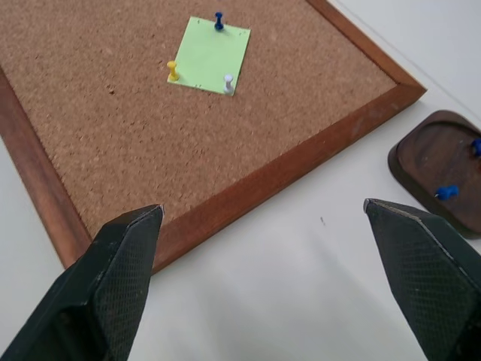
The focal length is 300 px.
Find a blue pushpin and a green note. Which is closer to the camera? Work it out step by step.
Blue pushpin: pixel (445, 193), depth ≈ 20.2 cm
Green note: pixel (209, 54), depth ≈ 23.1 cm
Compare the depths: 20.2 < 23.1
Answer: blue pushpin
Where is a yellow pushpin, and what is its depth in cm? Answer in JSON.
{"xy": [173, 77], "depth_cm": 21.5}
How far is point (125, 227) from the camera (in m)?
0.07
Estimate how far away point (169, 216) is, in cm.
17.3
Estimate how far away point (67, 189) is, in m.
0.17
